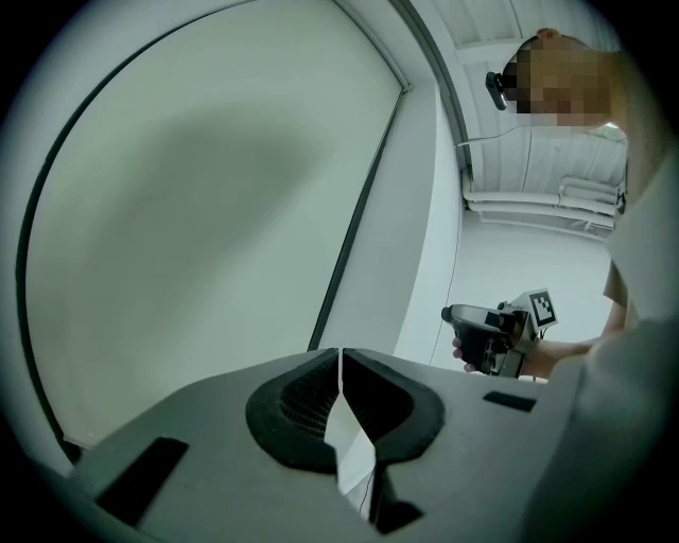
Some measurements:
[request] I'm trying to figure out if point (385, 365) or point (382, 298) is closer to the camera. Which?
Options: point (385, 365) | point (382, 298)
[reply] point (385, 365)
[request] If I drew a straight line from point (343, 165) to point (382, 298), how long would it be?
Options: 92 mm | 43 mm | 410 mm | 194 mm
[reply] 410 mm
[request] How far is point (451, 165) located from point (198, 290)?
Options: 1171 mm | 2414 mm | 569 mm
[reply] 1171 mm
